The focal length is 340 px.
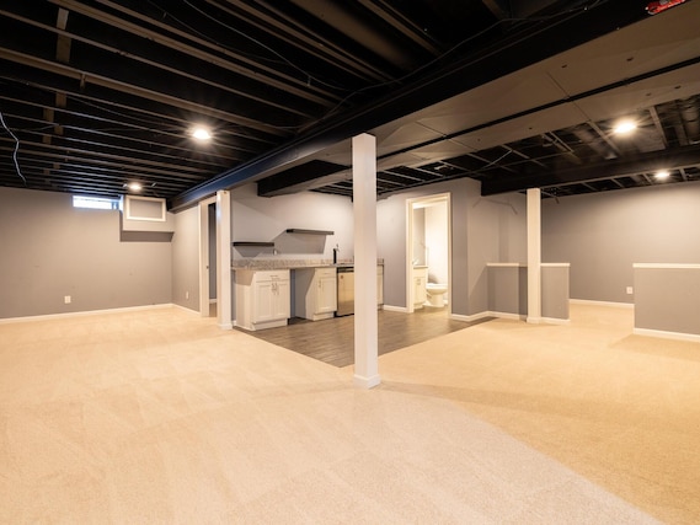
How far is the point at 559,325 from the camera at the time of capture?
220 inches

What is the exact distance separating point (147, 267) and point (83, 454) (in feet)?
21.2

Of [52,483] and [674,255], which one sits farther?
[674,255]

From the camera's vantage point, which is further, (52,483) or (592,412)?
(592,412)

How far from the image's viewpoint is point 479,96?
2.38m

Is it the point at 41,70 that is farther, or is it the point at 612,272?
the point at 612,272

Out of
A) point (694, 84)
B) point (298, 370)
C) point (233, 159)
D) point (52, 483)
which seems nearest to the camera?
point (52, 483)

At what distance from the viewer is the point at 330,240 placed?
286 inches

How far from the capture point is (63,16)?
6.38 ft

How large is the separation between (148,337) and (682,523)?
18.5ft

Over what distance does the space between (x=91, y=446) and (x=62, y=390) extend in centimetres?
131

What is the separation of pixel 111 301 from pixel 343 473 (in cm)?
743

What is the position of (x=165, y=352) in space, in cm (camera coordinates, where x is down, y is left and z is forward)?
(112, 231, 417)

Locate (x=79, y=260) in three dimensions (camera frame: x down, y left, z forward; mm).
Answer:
(-52, 5590, 6849)

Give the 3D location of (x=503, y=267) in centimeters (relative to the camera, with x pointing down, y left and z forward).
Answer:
(9, -288, 634)

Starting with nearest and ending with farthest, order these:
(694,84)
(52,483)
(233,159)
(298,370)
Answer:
(52,483) < (694,84) < (298,370) < (233,159)

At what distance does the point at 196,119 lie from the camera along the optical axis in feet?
11.0

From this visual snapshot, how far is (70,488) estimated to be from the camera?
1.70 metres

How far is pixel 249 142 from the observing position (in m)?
4.17

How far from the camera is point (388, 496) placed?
1654mm

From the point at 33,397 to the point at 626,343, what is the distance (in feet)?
21.3

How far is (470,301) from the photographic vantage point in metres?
6.00

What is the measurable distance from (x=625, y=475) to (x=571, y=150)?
14.0 feet
